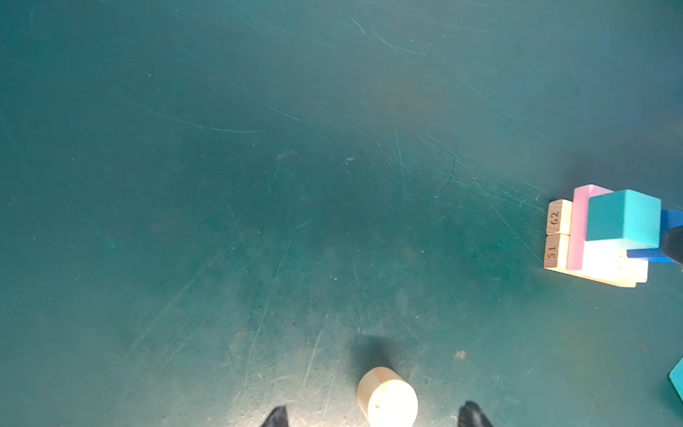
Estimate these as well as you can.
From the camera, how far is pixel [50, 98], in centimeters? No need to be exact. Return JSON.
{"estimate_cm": 21}

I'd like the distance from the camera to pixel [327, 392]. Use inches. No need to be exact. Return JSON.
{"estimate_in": 9}

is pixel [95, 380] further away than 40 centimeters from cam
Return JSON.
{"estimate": false}

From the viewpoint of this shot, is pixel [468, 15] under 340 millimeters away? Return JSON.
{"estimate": true}

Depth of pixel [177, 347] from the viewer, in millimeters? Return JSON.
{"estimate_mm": 207}

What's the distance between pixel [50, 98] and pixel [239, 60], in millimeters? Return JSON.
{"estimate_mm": 105}

